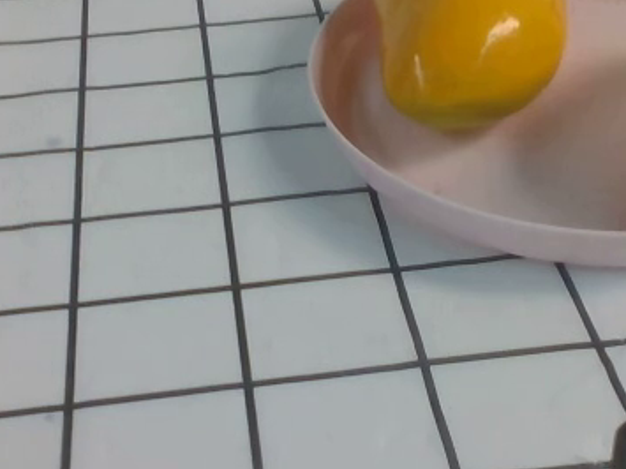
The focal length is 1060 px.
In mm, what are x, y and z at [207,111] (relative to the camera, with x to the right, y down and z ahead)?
(-39, -45, 391)

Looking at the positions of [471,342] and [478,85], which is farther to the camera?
[478,85]

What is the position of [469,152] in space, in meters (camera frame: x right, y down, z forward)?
(0.053, -0.028, 0.363)

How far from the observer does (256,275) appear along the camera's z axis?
32.2 centimetres

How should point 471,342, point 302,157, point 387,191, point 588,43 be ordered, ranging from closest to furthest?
point 471,342, point 387,191, point 302,157, point 588,43

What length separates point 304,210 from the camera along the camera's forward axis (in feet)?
1.13

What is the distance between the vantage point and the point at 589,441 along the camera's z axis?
10.59 inches

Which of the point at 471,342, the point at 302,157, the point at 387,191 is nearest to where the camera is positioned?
the point at 471,342

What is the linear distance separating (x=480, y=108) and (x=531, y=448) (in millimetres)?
118

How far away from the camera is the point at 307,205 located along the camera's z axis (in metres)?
0.35

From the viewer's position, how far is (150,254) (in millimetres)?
331

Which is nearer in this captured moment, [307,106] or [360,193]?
[360,193]

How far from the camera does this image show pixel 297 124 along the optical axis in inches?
15.07

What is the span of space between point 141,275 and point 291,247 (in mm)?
47

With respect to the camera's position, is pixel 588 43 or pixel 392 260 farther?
pixel 588 43

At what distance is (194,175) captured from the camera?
0.36 metres

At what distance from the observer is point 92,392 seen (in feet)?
0.95

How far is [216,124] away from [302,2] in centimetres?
9.3

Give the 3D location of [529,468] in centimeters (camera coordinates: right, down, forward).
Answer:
(5.4, 5.8, 26.4)

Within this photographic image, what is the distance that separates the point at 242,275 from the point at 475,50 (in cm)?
9.8

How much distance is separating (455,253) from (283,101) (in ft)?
0.34

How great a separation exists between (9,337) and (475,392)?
5.26 inches

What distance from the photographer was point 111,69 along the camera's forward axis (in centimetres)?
41.6
